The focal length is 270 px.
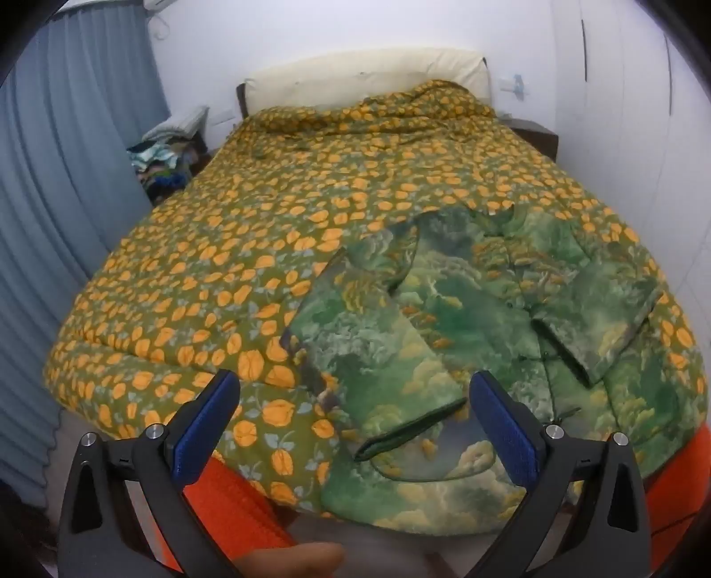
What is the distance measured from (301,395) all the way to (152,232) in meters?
0.953

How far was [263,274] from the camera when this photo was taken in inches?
21.42

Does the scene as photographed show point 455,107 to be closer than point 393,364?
No

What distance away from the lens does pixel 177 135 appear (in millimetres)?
1552

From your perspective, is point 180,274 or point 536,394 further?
point 180,274

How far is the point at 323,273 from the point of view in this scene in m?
0.458

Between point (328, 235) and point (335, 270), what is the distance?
0.190 m

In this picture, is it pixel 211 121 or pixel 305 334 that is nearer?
pixel 305 334

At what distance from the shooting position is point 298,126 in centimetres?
128.3

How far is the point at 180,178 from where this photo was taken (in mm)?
1694

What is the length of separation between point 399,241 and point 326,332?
0.248 meters

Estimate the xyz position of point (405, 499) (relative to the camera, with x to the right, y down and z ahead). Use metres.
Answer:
(0.053, 0.209, 0.219)

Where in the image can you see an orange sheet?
(236, 511)

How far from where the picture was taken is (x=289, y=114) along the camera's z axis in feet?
4.124

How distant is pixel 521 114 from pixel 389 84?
105.4 cm

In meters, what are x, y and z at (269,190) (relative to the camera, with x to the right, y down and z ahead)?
(-0.292, -0.370, 0.890)

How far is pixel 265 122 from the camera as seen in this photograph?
53.55 inches

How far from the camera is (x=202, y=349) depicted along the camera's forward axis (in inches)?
17.17
